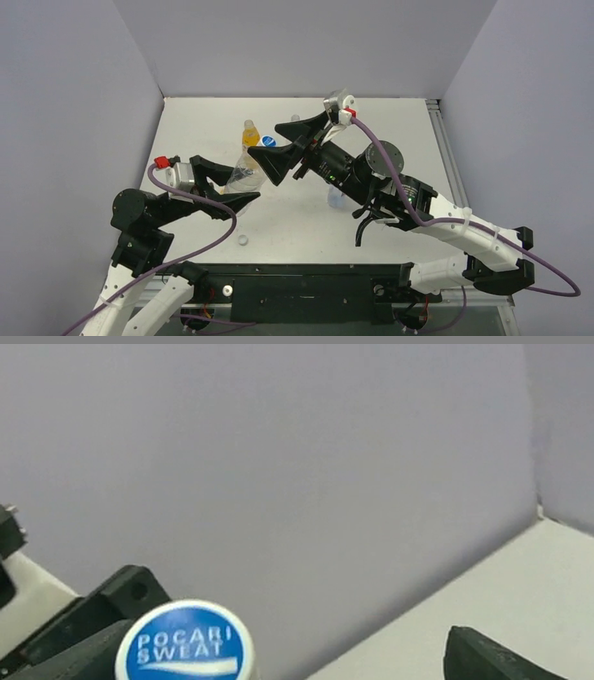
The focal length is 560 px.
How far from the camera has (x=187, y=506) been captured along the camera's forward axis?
0.67 meters

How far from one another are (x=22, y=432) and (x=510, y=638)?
664 millimetres

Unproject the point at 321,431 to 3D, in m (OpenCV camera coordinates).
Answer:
(0.031, -0.101, 0.725)

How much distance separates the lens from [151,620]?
123 mm

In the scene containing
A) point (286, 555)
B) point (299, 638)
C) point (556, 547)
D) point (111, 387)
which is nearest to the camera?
point (111, 387)

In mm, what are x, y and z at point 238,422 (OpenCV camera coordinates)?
(-68, -104, 668)

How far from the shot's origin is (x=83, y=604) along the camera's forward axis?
239 mm

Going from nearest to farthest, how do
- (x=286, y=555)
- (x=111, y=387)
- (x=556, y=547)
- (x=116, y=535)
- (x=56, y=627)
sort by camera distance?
(x=56, y=627)
(x=111, y=387)
(x=116, y=535)
(x=286, y=555)
(x=556, y=547)

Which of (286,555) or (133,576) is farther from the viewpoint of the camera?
(286,555)

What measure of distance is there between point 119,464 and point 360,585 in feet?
1.31

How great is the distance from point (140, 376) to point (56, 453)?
0.12 metres

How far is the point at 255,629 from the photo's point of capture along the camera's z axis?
0.77 meters

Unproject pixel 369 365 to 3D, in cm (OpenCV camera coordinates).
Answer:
(9.3, -18.4, 72.9)

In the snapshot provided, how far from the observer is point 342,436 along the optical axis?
74.3 centimetres

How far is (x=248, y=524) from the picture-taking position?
28.22 inches

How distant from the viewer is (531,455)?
3.055 feet

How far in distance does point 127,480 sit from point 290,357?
0.24 metres

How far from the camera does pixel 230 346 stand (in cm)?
63.6

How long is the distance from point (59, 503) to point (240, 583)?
248 millimetres

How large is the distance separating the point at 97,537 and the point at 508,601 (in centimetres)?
59.4

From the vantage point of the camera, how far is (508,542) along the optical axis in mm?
962

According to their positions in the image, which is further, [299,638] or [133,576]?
[299,638]
